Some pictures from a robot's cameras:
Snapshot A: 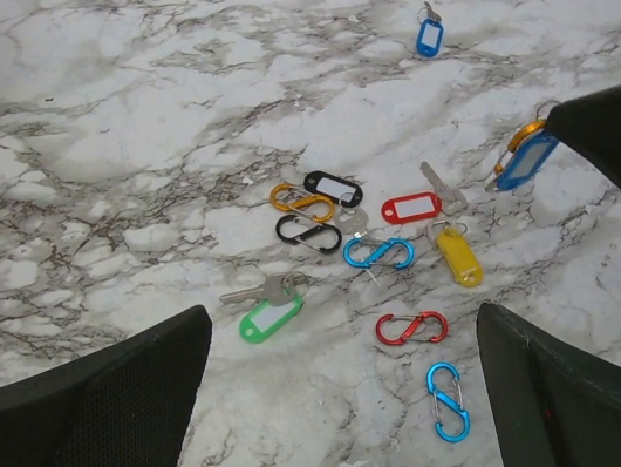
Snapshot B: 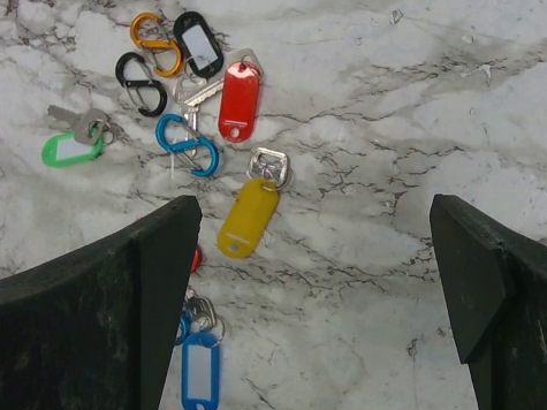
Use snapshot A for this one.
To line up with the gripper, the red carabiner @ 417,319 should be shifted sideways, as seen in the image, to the left.
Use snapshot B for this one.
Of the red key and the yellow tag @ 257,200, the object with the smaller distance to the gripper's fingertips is the yellow tag.
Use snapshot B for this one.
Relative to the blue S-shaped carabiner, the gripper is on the right.
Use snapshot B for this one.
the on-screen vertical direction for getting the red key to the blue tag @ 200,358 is down
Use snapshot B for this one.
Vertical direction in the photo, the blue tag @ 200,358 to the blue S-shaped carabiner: up.
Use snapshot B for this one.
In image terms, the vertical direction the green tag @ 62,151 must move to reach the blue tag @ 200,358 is down.
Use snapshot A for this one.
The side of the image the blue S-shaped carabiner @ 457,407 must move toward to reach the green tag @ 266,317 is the left.
